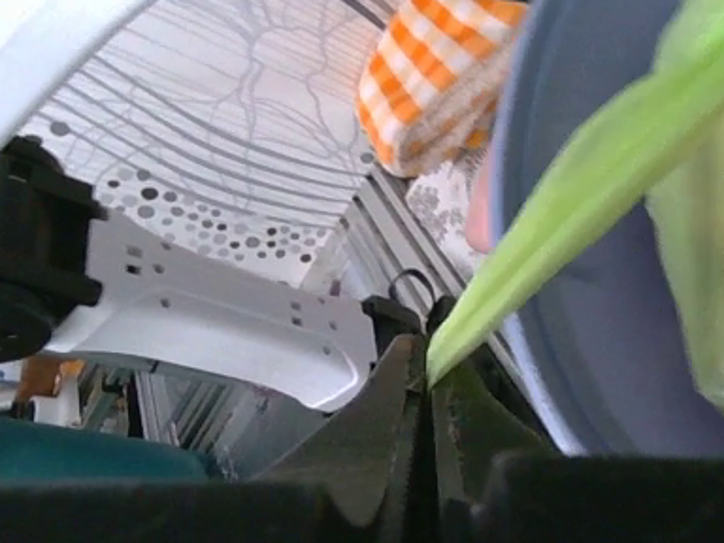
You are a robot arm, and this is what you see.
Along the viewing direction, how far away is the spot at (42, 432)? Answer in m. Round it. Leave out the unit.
0.86
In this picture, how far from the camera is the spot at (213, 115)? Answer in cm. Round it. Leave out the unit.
75
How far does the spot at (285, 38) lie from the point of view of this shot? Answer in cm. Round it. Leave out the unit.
73
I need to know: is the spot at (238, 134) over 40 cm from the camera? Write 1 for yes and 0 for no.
1
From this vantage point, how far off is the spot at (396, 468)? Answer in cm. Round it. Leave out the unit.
8
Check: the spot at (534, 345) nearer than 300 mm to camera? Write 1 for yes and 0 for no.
1
